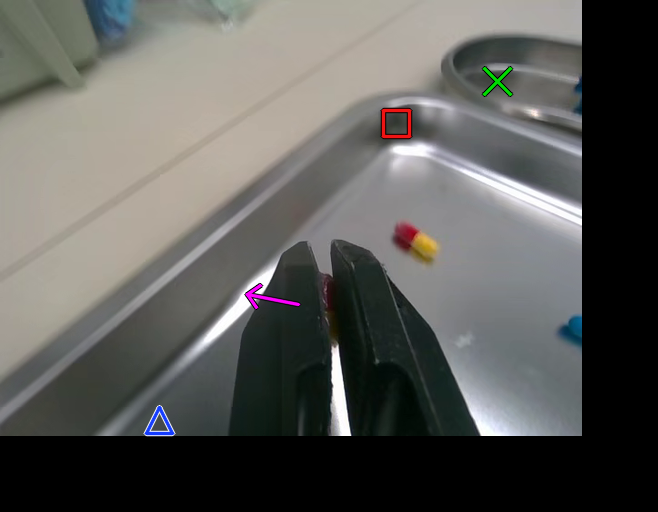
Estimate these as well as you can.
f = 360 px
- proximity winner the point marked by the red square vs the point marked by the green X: the point marked by the red square
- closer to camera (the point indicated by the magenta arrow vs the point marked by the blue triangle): the point marked by the blue triangle
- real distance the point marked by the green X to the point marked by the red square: 4 inches
